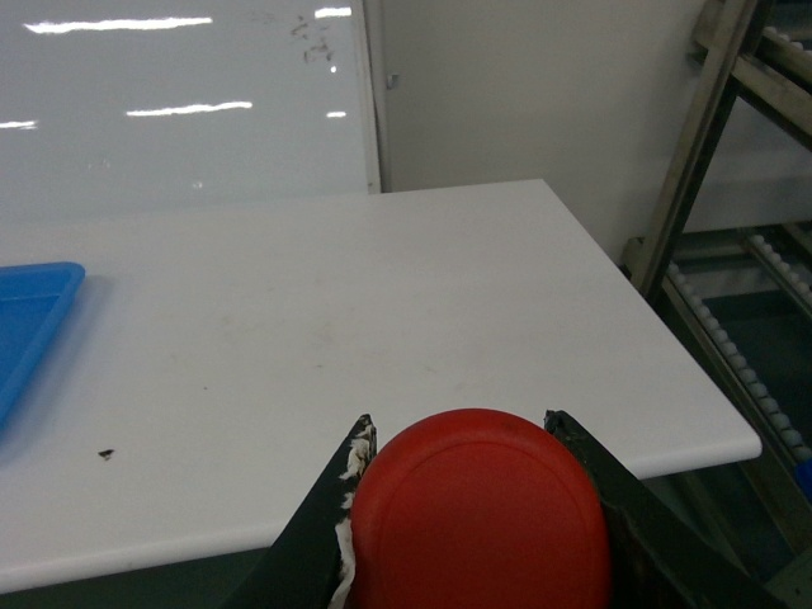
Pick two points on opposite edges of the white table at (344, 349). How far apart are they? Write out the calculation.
Physical size ≈ 60.6 cm
Endpoints: (22, 407), (639, 296)
Size in the image = √((639 − 22)² + (407 − 296)²) = 627 px
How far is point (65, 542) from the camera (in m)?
0.358
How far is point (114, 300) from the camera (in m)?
0.556
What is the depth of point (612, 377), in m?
0.473
